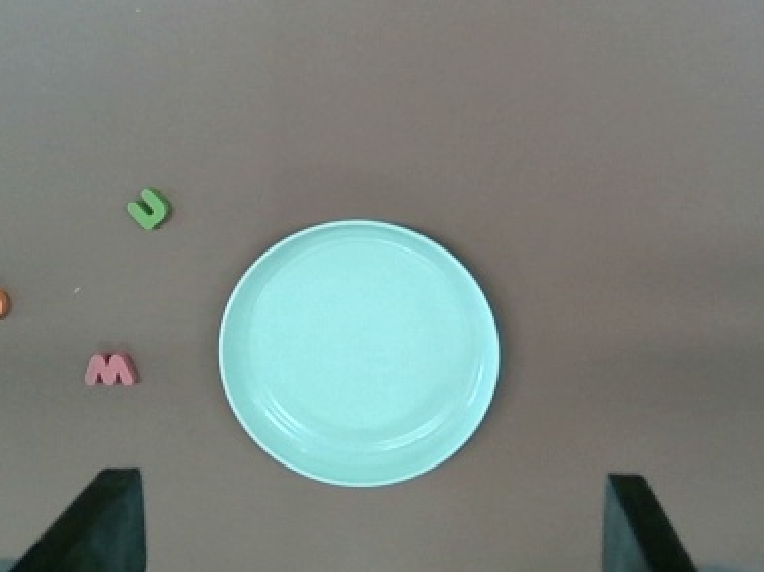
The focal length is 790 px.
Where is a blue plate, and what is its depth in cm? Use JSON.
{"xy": [357, 329], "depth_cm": 57.1}
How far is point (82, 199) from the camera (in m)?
0.564
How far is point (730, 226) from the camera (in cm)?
56.0
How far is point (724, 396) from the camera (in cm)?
58.1
